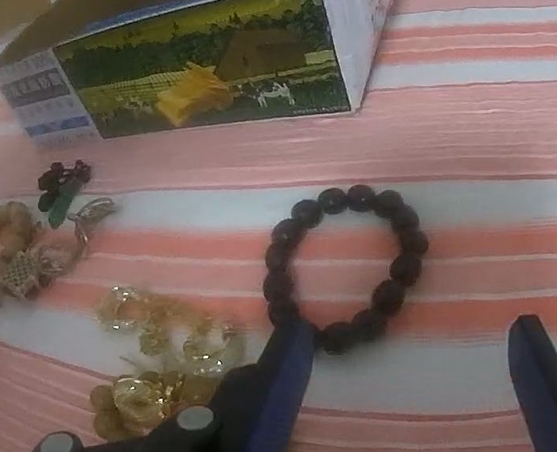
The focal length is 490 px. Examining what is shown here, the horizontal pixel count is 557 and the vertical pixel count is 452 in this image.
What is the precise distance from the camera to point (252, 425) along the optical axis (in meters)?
0.083

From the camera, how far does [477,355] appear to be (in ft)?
0.491

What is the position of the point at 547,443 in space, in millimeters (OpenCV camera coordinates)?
(47, 42, 74)

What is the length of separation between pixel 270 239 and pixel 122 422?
4.01 inches

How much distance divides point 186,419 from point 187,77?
0.747 ft

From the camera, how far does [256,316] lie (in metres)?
0.193

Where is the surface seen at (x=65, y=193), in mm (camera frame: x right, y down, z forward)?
(-141, -18, 299)

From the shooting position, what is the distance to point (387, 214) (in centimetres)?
20.2

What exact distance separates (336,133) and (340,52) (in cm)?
4.3

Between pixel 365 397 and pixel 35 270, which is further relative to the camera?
pixel 35 270

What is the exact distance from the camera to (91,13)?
0.419m

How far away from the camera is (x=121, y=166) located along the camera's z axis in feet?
0.999

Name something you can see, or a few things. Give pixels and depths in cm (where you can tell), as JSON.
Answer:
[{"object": "open printed cardboard box", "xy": [211, 42], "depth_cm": 25.0}, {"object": "dark bead bracelet", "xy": [348, 269]}]

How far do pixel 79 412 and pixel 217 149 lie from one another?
163 mm

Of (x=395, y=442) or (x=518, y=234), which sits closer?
(x=395, y=442)

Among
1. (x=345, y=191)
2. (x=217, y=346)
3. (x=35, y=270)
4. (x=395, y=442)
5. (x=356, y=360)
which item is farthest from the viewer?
(x=35, y=270)

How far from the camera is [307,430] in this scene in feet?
0.503

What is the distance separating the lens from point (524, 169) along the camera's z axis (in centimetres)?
19.6
